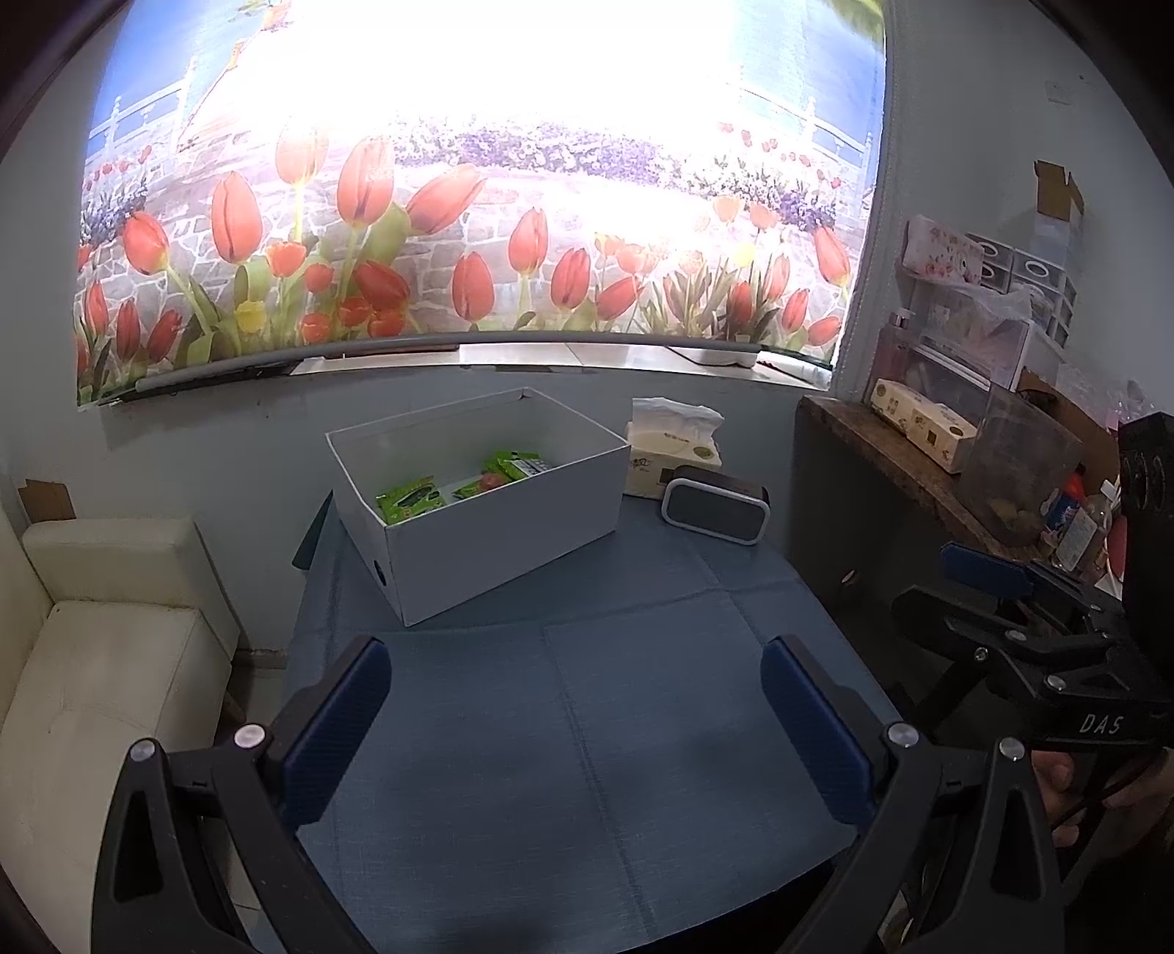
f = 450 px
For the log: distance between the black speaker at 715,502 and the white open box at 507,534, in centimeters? 27.1
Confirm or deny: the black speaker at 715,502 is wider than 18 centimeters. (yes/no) no
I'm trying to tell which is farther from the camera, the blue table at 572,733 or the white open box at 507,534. white open box
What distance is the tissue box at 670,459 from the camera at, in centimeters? 59.4
